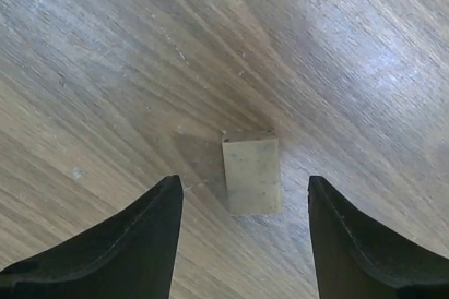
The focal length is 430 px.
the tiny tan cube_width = 0.021 metres
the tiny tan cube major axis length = 0.034 metres
